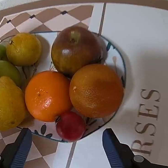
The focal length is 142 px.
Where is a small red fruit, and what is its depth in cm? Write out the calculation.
Pixel: (70, 125)
Endpoints: (62, 139), (78, 114)
Span in the image = sqrt((78 - 62)^2 + (139 - 114)^2) = 30 px
True span: about 3.1 cm
Distance from the camera = focal length * true span / span in the image = 142 * 3.1 / 30 = 14.7 cm
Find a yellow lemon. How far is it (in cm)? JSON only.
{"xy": [3, 103], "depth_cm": 15.2}
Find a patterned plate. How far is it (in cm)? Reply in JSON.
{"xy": [121, 67], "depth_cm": 16.5}
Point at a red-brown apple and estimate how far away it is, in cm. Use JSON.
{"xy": [76, 51], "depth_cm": 15.1}
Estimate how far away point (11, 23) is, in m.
0.33
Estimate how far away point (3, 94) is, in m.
0.15
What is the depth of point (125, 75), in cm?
15.8
